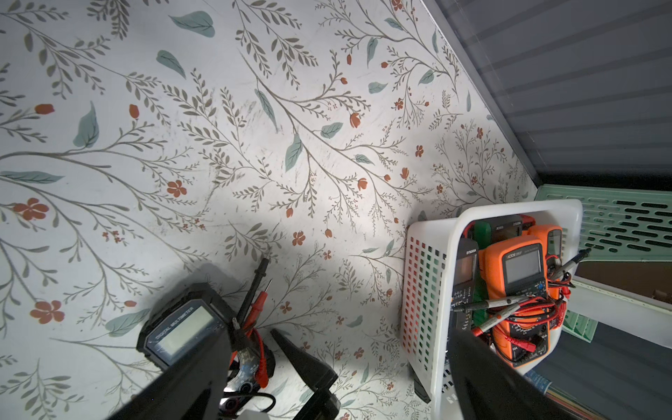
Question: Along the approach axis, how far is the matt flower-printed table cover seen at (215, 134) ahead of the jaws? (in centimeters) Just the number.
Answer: 16.4

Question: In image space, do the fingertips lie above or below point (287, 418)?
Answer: above

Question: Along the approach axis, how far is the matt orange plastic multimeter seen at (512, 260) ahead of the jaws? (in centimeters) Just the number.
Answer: 19.2

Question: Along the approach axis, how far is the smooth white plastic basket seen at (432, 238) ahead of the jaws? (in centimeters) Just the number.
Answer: 18.3

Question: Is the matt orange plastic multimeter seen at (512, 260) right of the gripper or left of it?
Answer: right

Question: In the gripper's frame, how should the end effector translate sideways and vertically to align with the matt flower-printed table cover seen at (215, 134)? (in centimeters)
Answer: left: 11.2, then up: 4.7

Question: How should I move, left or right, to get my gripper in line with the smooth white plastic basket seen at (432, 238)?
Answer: right

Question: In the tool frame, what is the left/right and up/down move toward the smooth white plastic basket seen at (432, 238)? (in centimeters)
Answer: right: 12.0, then down: 7.3

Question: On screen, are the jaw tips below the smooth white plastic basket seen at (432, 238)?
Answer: yes

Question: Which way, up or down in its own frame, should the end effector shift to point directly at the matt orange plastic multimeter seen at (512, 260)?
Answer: down

